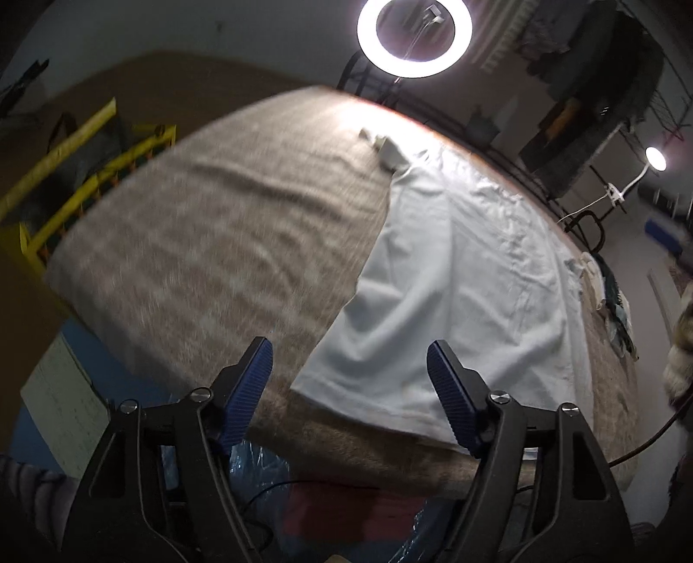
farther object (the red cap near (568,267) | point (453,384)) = not in view
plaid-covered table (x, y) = (216,242)
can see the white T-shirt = yes
